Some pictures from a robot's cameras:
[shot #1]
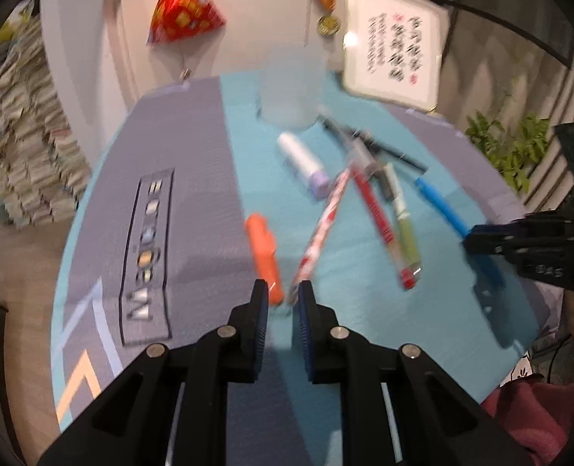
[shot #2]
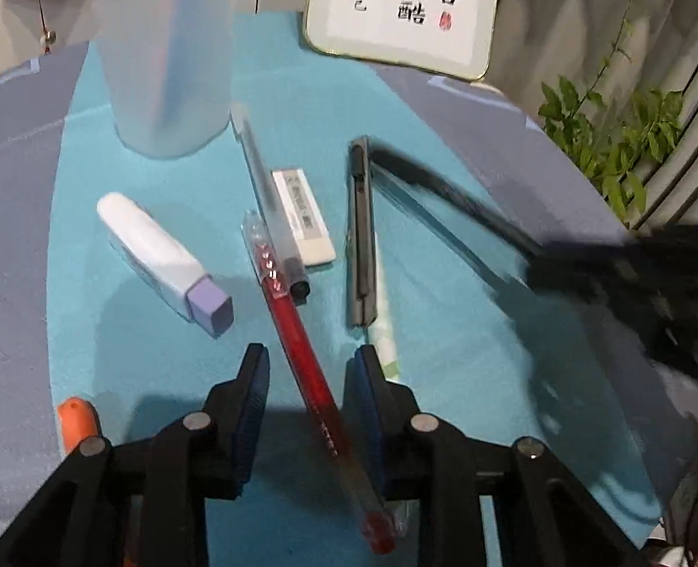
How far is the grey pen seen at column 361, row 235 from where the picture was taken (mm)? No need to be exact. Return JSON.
{"estimate_mm": 152}

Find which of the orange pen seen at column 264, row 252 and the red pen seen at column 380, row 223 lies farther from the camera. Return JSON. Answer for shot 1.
{"estimate": "red pen"}

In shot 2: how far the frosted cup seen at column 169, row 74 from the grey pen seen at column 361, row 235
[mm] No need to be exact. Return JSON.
{"estimate_mm": 123}

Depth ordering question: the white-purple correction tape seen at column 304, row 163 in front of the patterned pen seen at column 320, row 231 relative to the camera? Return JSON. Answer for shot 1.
{"estimate": false}

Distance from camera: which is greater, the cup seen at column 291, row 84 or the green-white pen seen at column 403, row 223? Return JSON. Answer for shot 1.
{"estimate": "cup"}

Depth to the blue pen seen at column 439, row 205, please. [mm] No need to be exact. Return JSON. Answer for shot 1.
{"estimate_mm": 191}

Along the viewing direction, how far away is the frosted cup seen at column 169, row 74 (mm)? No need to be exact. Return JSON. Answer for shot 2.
{"estimate_mm": 133}

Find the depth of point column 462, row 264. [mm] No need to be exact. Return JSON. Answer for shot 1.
{"estimate_mm": 160}

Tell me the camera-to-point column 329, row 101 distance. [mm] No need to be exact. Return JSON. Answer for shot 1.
{"estimate_mm": 321}

